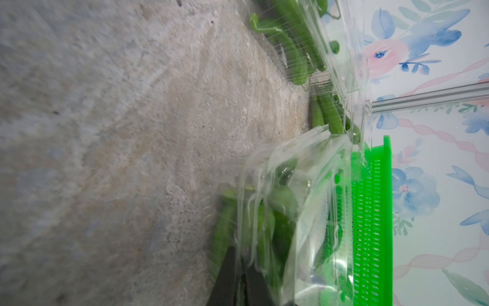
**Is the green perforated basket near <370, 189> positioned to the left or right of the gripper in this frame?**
right

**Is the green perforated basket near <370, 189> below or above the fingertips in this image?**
above

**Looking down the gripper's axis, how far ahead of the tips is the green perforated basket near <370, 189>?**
about 0.186 m

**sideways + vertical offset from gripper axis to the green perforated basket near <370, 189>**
0.234 m right, then 0.101 m down

